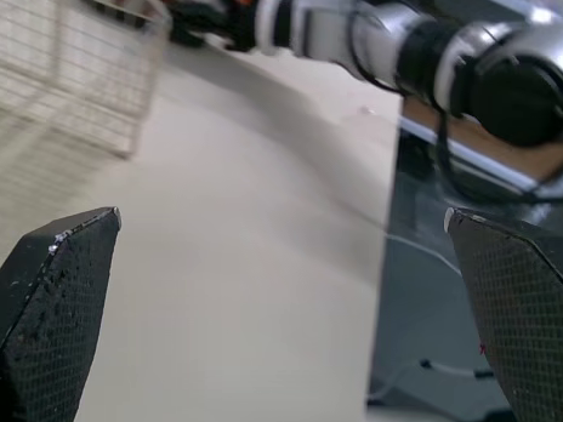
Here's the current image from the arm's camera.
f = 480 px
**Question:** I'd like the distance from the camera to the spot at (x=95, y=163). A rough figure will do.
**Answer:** About 32 cm

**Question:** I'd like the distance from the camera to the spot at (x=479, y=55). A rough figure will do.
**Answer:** About 33 cm

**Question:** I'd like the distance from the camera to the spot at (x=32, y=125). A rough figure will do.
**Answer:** About 32 cm

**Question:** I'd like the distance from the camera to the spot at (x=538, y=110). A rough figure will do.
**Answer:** About 30 cm

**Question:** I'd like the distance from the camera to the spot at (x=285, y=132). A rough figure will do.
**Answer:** About 43 cm

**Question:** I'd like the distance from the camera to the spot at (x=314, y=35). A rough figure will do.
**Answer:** About 42 cm

